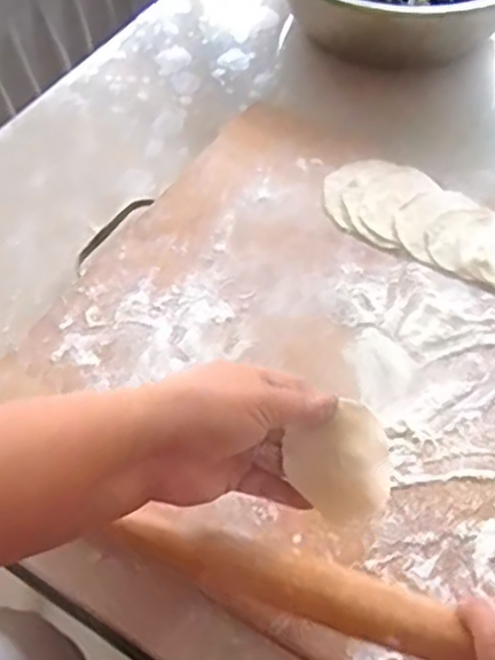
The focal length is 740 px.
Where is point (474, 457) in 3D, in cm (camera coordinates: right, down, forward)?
(13.9, 7.8, 44.7)

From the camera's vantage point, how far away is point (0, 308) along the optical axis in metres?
0.559

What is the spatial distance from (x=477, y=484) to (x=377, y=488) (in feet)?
0.266

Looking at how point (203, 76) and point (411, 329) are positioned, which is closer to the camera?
point (411, 329)

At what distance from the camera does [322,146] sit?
60.3 cm

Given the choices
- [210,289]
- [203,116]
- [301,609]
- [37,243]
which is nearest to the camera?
[301,609]

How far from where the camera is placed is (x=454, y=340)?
0.493m

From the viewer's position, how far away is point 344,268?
1.738 feet

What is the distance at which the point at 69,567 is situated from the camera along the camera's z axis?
17.65 inches

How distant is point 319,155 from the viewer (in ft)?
1.956

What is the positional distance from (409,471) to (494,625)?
129mm

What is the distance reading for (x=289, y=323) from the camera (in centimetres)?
50.7

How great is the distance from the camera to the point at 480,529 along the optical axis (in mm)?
422

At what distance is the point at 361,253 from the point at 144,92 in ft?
0.910

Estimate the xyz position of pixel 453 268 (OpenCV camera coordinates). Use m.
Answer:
(0.150, -0.045, 0.528)

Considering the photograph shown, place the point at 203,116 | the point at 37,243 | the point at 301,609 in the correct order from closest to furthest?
the point at 301,609 < the point at 37,243 < the point at 203,116

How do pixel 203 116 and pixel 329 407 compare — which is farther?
pixel 203 116

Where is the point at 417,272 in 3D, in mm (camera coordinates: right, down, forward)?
(123, -42, 527)

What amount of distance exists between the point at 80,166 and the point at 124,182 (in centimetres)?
4.1

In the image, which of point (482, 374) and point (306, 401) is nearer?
point (306, 401)

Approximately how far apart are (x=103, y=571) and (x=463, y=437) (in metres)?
0.234

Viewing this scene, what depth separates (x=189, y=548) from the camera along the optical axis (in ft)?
1.305

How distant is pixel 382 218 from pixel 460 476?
0.205 metres
